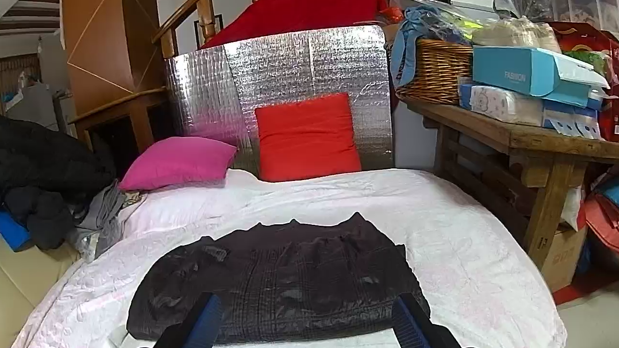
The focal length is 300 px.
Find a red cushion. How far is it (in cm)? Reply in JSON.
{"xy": [307, 140], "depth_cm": 119.0}
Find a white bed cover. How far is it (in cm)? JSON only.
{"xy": [481, 285], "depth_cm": 48.1}
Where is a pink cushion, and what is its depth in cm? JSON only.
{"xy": [174, 160], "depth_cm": 94.6}
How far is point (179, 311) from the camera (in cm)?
45.2
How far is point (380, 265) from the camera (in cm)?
49.4
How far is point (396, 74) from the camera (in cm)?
84.3
